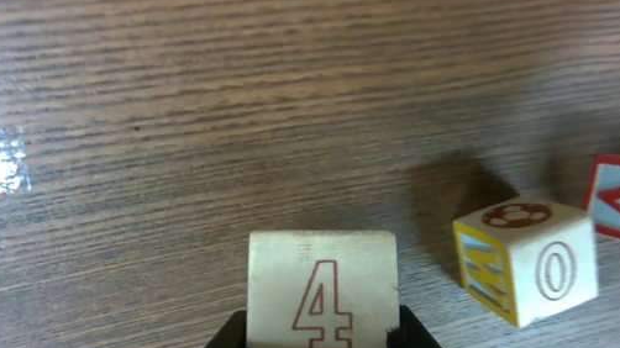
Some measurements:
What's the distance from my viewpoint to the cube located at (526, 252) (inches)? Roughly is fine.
approx. 5 in

